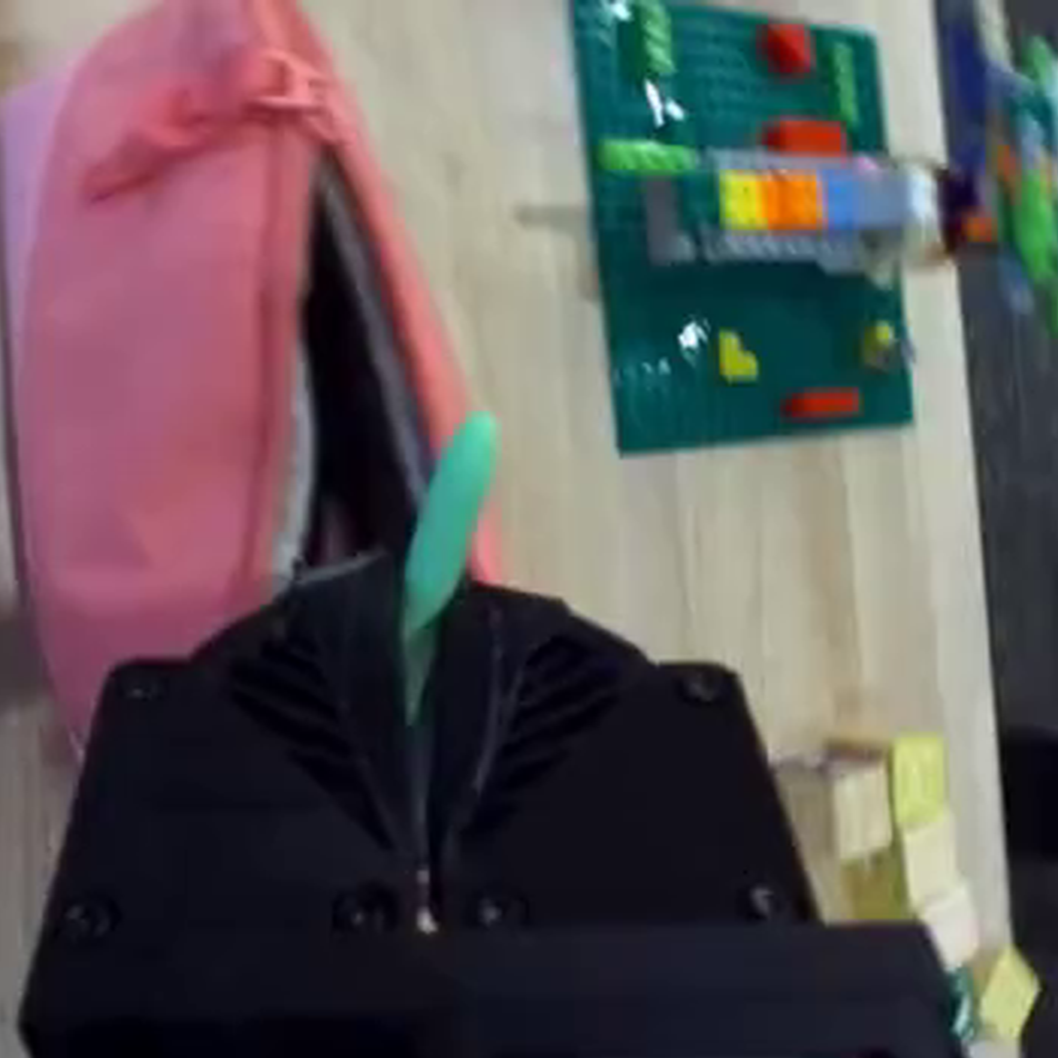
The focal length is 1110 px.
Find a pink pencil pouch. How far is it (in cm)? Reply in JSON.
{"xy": [234, 379], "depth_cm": 22.5}
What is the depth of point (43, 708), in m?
0.28
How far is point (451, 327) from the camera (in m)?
0.35
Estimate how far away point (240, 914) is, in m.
0.12
